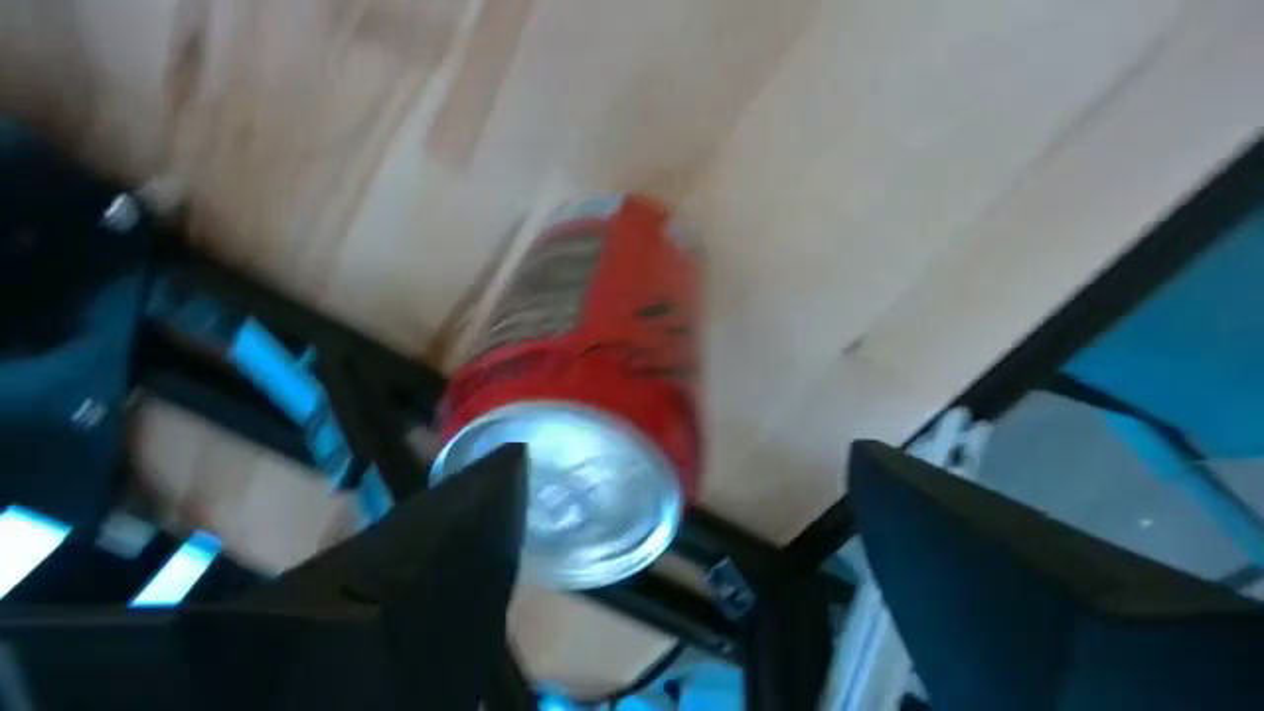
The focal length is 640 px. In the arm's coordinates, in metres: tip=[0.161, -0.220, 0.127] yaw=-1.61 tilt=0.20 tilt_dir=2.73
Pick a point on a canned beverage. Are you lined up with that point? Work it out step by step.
Canned beverage: at (577, 382)
Spot straight below the gripper: (695, 215)
Gap right in the image ≈ -0.024 m
Gap up in the image ≈ 0.002 m
Image right, in the arm's axes = (cos(yaw), sin(yaw)) = (cos(-1.61), sin(-1.61)) = (-0.039, -0.999)
Image up, in the arm's axes = (-sin(yaw), cos(yaw)) = (0.999, -0.039)
Move = gap right × image right + gap up × image up = -0.024 × (-0.039, -0.999) + 0.002 × (0.999, -0.039) = (0.003, 0.024) m
Goal = tip + move = (0.161, -0.220) + (0.003, 0.024) = (0.164, -0.196) m
Length of the move = √(0.003² + 0.024²) = 0.024 m
Lined up (within 0.02 m)? 0.024 ≥ 0.02, so no
